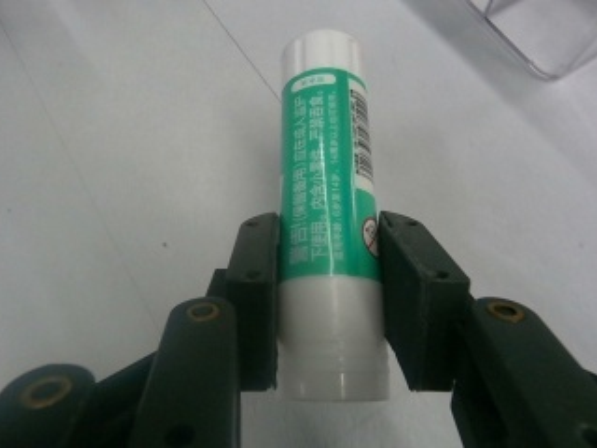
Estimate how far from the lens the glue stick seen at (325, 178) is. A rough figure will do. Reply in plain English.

The camera is 9 centimetres from the glue stick seen at (325, 178).

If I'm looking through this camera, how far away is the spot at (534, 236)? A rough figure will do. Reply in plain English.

Its depth is about 16 centimetres.

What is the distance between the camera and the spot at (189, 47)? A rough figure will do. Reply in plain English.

Approximately 19 centimetres.

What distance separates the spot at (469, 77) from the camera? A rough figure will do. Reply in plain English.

Close to 18 centimetres.

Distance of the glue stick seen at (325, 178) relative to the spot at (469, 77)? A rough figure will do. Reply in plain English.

Best guess: 13 centimetres.

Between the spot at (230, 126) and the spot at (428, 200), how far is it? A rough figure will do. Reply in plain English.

They're about 9 centimetres apart.

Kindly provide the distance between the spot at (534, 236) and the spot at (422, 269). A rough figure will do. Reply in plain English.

Just about 11 centimetres.

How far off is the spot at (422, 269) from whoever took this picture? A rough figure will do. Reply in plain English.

Approximately 7 centimetres.

